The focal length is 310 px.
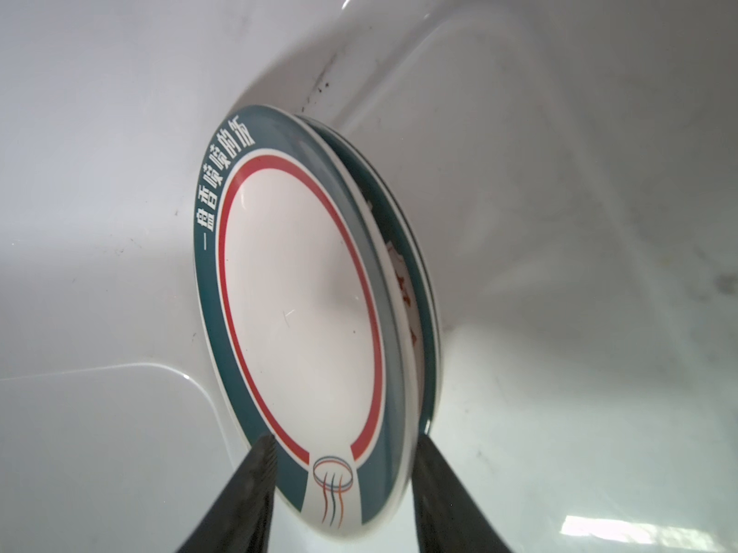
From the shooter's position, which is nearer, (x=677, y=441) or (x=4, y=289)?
(x=677, y=441)

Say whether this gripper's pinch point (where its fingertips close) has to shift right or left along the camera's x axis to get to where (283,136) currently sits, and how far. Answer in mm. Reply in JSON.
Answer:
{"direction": "left", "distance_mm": 22}

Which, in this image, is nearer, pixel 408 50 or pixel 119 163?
pixel 408 50

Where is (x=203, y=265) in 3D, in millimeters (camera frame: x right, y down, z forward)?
(-101, -6, 179)

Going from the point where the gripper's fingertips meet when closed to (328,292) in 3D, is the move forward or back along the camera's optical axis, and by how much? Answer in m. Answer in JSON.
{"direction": "forward", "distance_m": 0.038}

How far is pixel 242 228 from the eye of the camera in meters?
0.156

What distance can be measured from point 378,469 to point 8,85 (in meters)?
0.179

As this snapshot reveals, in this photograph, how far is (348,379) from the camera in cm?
13.5

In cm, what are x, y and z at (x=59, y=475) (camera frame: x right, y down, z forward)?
(-16.4, 9.8, 15.1)

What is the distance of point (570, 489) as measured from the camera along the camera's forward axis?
106 mm

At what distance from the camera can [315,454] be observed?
0.151 metres

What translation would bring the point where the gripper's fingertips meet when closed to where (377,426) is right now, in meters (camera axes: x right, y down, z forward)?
(0.012, 0.003, 0.022)

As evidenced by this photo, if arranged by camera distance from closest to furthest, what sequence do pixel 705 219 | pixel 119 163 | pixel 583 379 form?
pixel 705 219 < pixel 583 379 < pixel 119 163

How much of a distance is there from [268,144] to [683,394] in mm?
143

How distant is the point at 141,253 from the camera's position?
0.196 meters

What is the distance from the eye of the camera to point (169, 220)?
200mm

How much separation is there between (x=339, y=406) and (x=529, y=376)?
0.256 ft

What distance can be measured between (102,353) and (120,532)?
0.093m

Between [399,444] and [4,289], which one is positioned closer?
[399,444]

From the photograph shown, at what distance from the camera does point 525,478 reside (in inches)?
4.52

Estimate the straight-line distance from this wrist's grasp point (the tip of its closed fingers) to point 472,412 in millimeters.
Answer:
55

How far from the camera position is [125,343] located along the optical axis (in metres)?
0.184

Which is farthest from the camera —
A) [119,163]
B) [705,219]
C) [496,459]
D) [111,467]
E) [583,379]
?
[111,467]

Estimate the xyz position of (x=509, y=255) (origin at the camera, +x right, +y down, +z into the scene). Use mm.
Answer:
(44, -6, 102)

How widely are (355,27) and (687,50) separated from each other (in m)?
0.089

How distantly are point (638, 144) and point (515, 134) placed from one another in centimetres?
2.7

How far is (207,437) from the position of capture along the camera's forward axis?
7.99 inches
